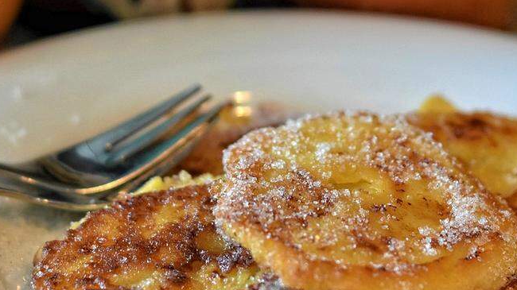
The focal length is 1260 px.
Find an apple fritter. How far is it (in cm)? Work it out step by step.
Position in the image: (366, 210)
Edges: (226, 173), (515, 250)
Apparent size = √((515 - 226)² + (250 - 173)²) = 299 px
Real size ≈ 7.5 cm
Depth = focal length × real size / apparent size = 1260 × 7.5 / 299 = 31.6 cm
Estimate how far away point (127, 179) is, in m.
0.370
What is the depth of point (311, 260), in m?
0.293
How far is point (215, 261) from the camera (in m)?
0.316
